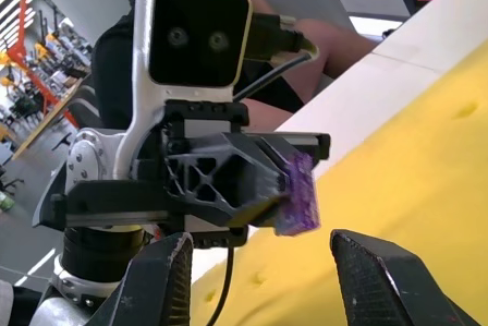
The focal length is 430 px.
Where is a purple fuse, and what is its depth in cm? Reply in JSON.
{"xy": [297, 215], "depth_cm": 10.2}
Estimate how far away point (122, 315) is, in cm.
6.6
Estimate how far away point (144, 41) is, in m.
0.181
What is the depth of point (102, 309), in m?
0.068
